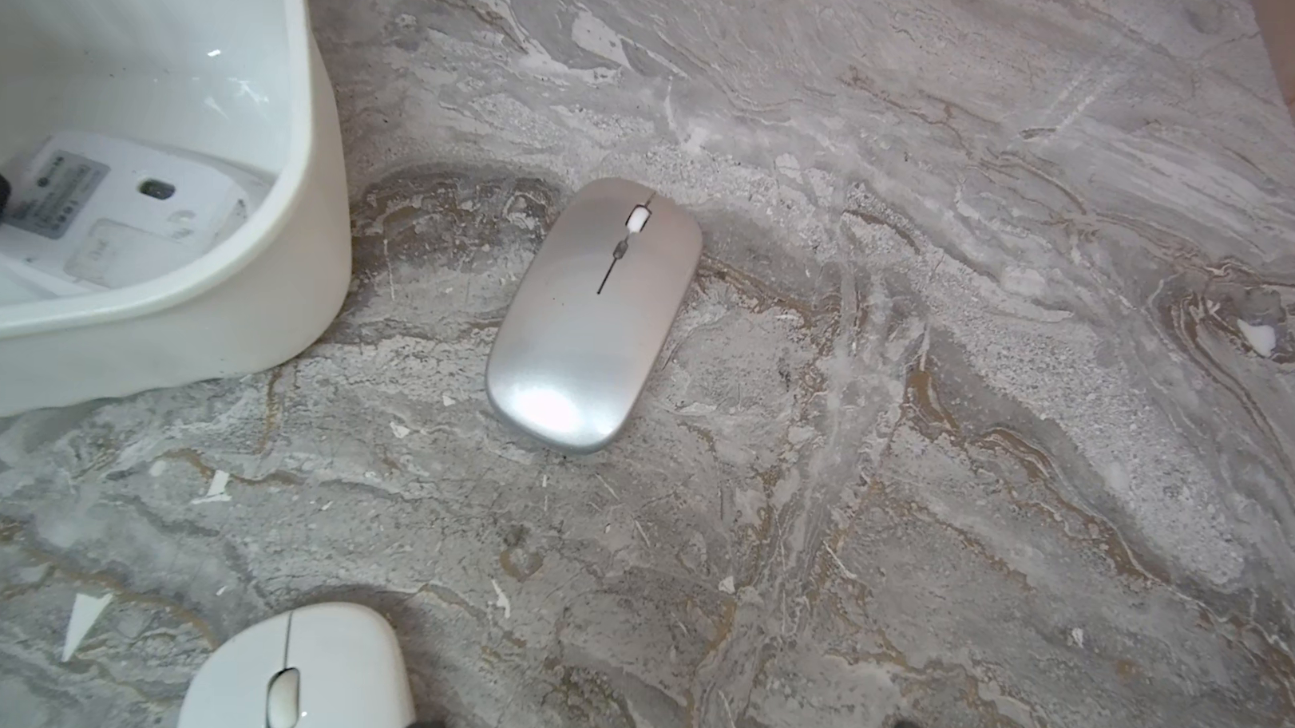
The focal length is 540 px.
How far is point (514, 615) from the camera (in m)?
0.19
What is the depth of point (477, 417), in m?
0.20
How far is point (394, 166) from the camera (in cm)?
22.8
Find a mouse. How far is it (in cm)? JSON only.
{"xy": [593, 309], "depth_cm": 19.6}
